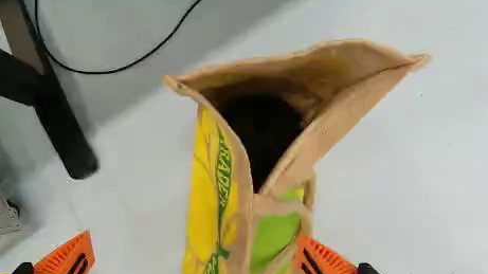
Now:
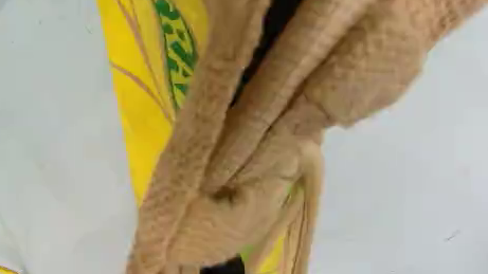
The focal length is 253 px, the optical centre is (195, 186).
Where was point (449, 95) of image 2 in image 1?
[385, 182]
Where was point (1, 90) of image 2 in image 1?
[113, 160]
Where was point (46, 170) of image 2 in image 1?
[130, 211]
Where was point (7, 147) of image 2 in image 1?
[108, 195]
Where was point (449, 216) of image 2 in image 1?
[399, 258]
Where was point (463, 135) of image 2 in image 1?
[398, 206]
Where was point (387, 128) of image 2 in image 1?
[351, 199]
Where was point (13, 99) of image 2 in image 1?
[120, 166]
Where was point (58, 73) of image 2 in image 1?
[152, 154]
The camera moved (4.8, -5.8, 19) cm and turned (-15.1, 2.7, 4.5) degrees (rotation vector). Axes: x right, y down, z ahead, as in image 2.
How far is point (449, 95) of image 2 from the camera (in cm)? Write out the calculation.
Match in image 1: (385, 182)
Lens distortion: too large to triangulate
Depth ~ 26.6 cm
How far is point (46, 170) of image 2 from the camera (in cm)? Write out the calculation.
Match in image 1: (130, 211)
Lens distortion: small
Without the rotation = (130, 211) rotated by (15.1, -2.7, -4.5) degrees = (116, 149)
Parallax in x = 116 - 46 = 70 px
Pixels from centre = 116 - 195 = -79 px
Depth = (focal length * move right - pixels from centre * move ahead) / parallax = (253 * 4.8 - (-79) * 19) / 70 = (1214.4 - (-1501)) / 70 = 2715.4 / 70 = 38.8 cm
